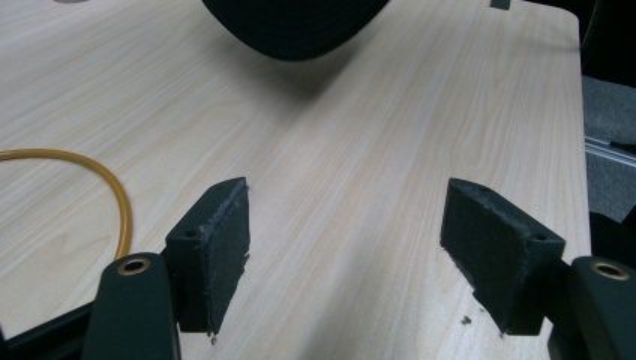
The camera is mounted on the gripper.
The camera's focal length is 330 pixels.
closest to lens, the surface at column 57, row 297 or the surface at column 557, row 72 ... The surface at column 57, row 297.
camera range to the surface at column 71, row 285 ... 15.7 cm.
the surface at column 476, row 342 depth (from camera) ... 14.8 cm.
range to the surface at column 263, row 303 ... 15.6 cm.
range to the surface at column 563, row 101 ... 26.8 cm.
camera-to-surface at column 488, row 41 distance ... 32.5 cm.
real distance the surface at column 263, row 303 to the surface at column 57, row 297 ... 9.8 cm.
